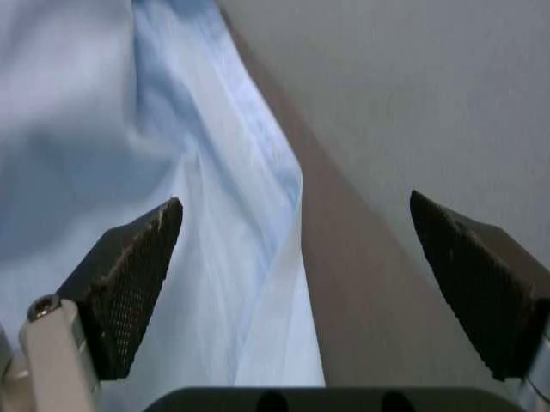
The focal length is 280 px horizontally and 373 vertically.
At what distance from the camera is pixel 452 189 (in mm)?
339

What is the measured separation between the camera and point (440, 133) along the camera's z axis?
34.8 centimetres

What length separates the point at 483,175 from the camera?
33.1 cm

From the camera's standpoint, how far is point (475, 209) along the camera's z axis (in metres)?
0.330

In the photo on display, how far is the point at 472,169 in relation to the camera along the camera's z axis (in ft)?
1.102

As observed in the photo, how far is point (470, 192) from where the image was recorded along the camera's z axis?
1.097 feet

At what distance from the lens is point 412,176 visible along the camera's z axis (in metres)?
0.347

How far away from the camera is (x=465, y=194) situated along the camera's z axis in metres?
0.336
